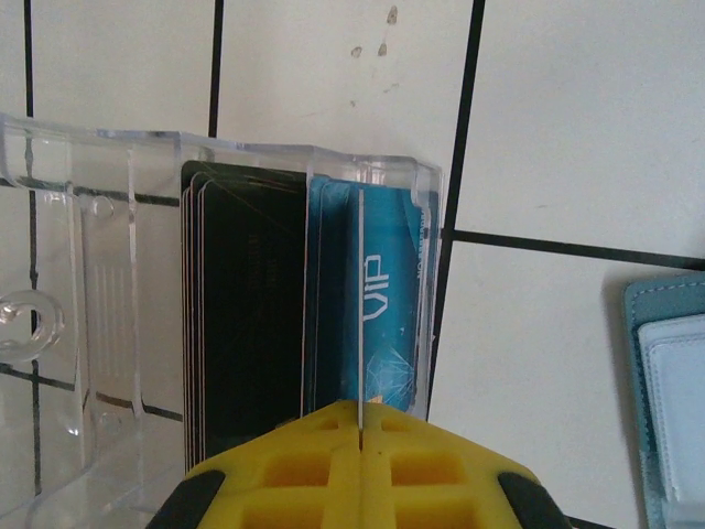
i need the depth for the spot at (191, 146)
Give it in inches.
7.2 in
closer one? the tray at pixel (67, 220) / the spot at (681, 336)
the spot at (681, 336)
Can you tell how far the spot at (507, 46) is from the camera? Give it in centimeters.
14.5 cm
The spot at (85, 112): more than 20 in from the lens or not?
no
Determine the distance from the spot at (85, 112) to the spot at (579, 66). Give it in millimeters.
202 mm
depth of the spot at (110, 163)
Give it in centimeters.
19.5 cm
